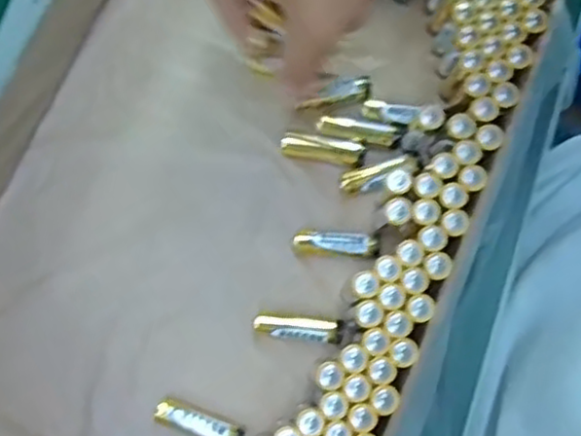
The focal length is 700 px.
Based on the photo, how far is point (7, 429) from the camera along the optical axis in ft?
1.214

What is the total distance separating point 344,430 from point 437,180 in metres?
0.135

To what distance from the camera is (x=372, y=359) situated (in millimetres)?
345

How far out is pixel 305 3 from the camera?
0.305 m

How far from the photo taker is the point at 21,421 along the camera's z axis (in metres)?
0.371

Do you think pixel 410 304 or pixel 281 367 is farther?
pixel 281 367

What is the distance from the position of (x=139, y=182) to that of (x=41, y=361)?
11.2 cm

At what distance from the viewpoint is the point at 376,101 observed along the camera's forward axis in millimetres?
407

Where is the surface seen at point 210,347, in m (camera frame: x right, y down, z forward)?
(-0.044, 0.072, 0.386)

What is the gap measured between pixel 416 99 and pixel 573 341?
0.530 ft

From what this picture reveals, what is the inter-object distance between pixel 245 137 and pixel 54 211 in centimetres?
11.6

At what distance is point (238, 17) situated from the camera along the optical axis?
0.333m

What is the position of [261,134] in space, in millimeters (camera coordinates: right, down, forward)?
(-17, -49, 409)

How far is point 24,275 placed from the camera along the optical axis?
0.379 m

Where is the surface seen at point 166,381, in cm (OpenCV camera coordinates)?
(-6.8, 9.1, 38.2)

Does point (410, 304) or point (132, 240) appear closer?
point (410, 304)

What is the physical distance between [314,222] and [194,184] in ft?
0.242

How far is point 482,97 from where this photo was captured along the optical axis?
0.373m

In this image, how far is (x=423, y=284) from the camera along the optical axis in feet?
1.157

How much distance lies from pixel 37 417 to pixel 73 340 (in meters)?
0.045

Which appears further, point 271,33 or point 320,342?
point 320,342
